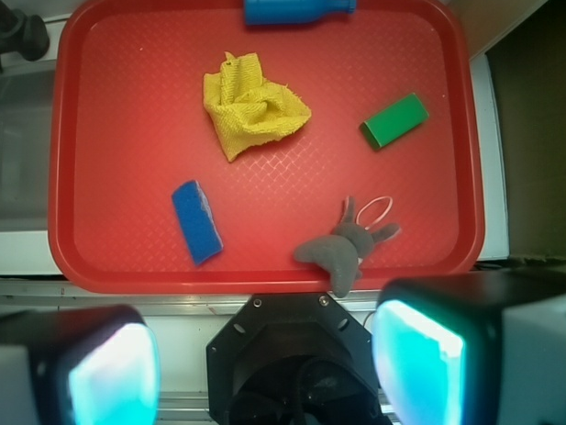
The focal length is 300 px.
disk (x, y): no disk in this image
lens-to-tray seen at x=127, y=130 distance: 293 mm
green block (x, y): x=393, y=121
